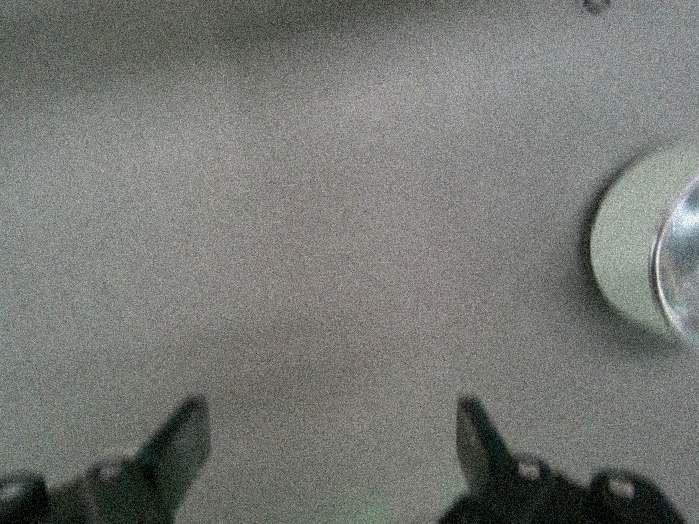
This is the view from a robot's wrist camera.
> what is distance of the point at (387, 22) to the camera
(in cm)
50.8 cm
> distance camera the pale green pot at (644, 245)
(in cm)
45.6 cm
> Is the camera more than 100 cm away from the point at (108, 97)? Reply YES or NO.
NO
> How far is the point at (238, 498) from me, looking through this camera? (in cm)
63.6 cm
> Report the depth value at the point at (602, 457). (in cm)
63.5 cm
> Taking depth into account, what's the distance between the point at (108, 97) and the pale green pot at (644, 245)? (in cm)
65.0 cm
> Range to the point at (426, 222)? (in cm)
55.7 cm
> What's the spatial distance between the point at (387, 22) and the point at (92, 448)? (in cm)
71.1 cm
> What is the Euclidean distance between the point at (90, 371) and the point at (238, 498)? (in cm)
28.7 cm
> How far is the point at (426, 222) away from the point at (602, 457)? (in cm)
45.6 cm
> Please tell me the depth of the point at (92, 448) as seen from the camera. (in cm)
61.2 cm
